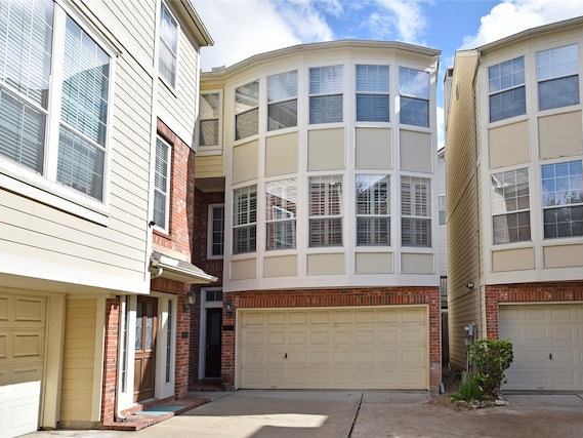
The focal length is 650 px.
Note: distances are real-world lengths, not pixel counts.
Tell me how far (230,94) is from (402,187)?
5.13m

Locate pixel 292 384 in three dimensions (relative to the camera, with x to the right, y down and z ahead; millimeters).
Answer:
(24, 3922, 15571)

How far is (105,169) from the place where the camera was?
8.83 meters

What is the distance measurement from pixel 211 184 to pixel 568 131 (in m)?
8.62

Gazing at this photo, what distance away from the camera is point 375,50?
15.5 metres

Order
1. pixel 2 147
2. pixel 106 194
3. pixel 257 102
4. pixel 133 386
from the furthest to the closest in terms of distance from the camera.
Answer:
pixel 257 102 > pixel 133 386 > pixel 106 194 > pixel 2 147

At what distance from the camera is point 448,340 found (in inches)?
901

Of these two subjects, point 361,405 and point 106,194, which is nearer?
point 106,194

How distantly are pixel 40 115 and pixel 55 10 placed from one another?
51.4 inches

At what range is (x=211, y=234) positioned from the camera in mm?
17438

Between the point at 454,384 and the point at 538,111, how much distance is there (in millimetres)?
6850

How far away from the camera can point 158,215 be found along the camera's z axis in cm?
1204

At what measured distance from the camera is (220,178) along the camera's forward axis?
16.7 m

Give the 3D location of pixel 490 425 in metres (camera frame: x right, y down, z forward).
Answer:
(3.28, 3.40, 10.83)

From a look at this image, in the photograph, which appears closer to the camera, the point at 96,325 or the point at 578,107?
the point at 96,325

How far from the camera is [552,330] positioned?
47.4 feet

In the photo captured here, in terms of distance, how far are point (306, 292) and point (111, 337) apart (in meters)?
6.32

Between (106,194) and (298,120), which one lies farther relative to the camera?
(298,120)

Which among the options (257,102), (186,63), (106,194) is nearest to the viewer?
(106,194)

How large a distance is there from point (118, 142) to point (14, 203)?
2.84 m

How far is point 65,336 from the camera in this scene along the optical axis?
1001 cm

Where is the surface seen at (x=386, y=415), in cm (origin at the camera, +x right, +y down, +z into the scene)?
(170, 352, 1172)

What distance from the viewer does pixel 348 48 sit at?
609 inches
